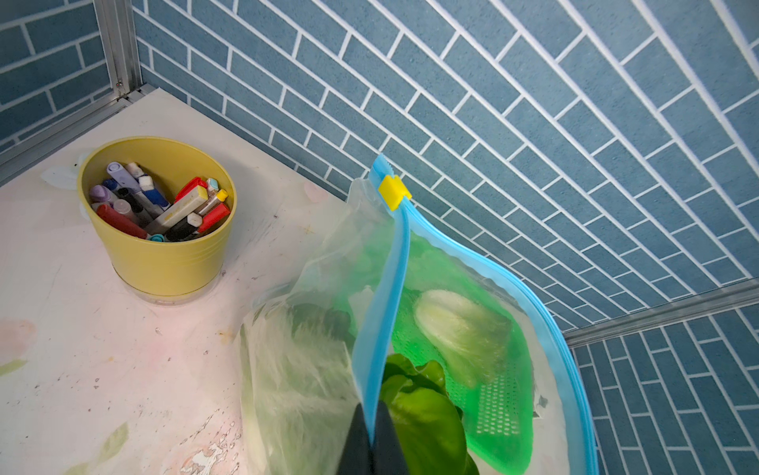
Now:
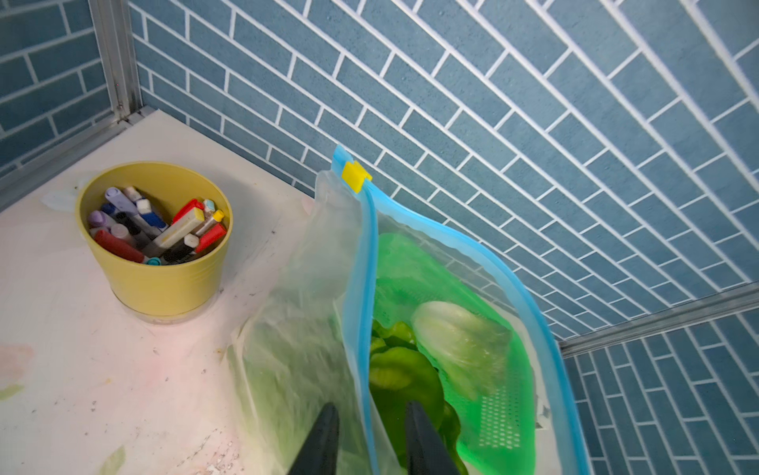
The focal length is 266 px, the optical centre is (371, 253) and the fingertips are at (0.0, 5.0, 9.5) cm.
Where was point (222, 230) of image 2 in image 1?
[226, 210]
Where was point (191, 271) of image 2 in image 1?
[194, 250]
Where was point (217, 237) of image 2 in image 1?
[220, 217]
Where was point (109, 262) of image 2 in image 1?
[112, 237]
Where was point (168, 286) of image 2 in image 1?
[170, 264]
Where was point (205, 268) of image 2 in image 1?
[208, 248]
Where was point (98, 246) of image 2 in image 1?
[100, 220]
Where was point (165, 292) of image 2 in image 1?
[167, 271]
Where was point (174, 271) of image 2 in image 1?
[177, 249]
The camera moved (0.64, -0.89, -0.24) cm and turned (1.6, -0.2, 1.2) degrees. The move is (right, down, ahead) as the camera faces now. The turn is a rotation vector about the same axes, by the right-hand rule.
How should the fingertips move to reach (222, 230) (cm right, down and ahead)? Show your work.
Match in image 1: (226, 210)
Lens distortion: small
With the camera's turn undone = (226, 210) rotated by (-1.6, 0.2, -1.2) degrees = (227, 221)
Disparity in y = 221 - 230 = -9 px, too small to triangulate
Depth ≈ 29.0 cm
Right of the camera = (x - centre x) · depth / focal length = (222 - 371) · 29.0 / 266 = -16.2 cm
Down from the camera = (y - centre y) · depth / focal length = (230 - 253) · 29.0 / 266 = -2.5 cm
From the fingertips = (right, down, depth) - fingertips = (-16.2, -2.5, 29.0) - (0.0, 5.0, 9.5) = (-16.2, -7.5, 19.5) cm
If I closed now, would that point be between the fingertips? no
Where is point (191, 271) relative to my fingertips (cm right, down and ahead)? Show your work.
Match in image 1: (194, 250)
Lens distortion: small, but non-square pixels can throw off triangulation
Depth ≈ 25.1 cm
Right of the camera ≈ -16.9 cm
Down from the camera ≈ 1.5 cm
From the fingertips = (right, down, depth) - fingertips = (-16.9, 1.5, 25.1) - (0.0, 5.0, 9.5) = (-16.9, -3.5, 15.6) cm
If I closed now, would that point be between the fingertips? no
